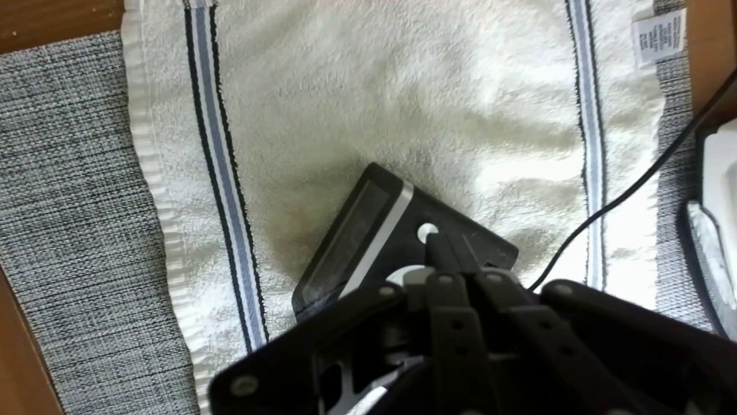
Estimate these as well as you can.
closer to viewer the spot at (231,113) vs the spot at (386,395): spot at (386,395)
